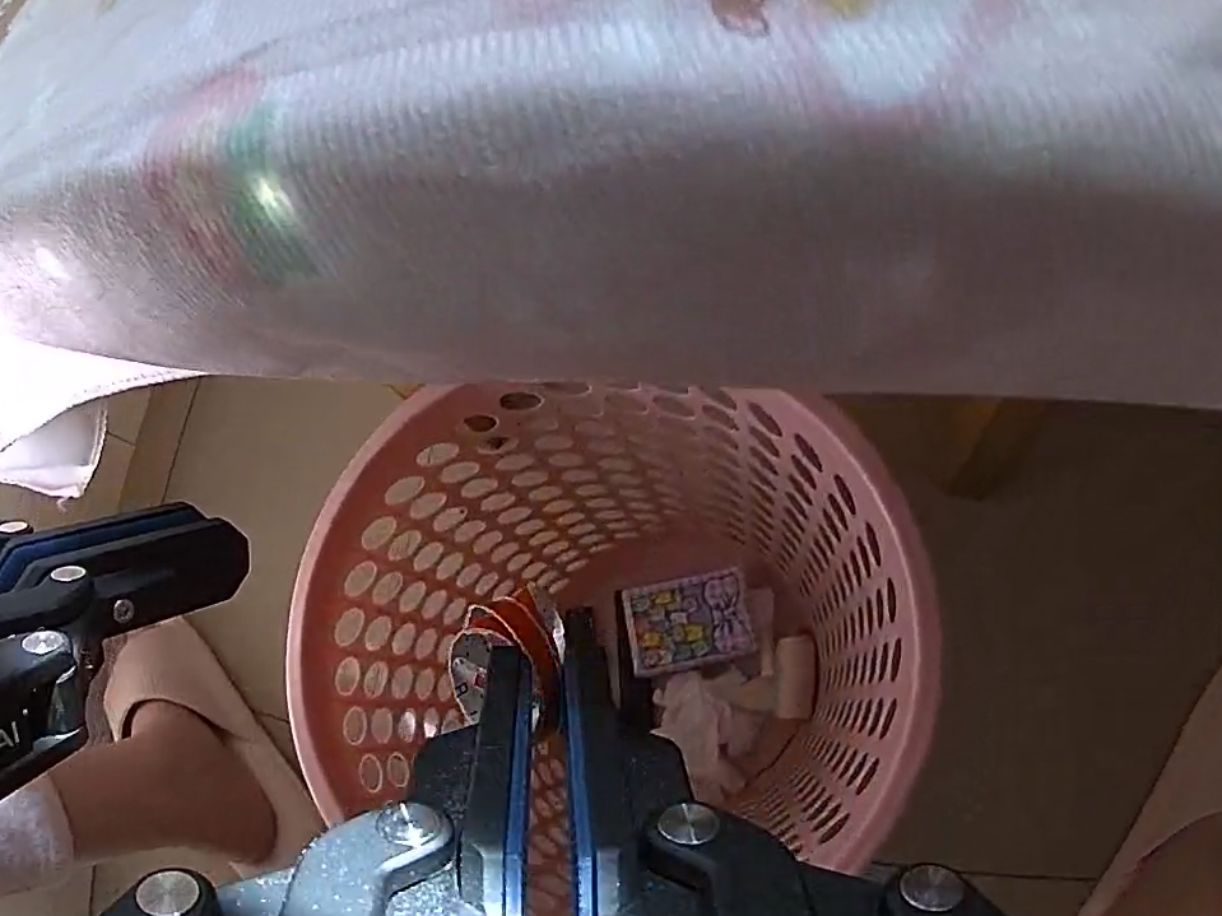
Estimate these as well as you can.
Query: Looking at the small printed card located at x=683, y=622, how wide is it?
[A] 40 mm
[B] 119 mm
[C] 69 mm
Result: C
Query: So which is further, the small printed card located at x=683, y=622 or the round pink perforated plastic basket located at x=484, y=489?
[A] the small printed card
[B] the round pink perforated plastic basket
Result: A
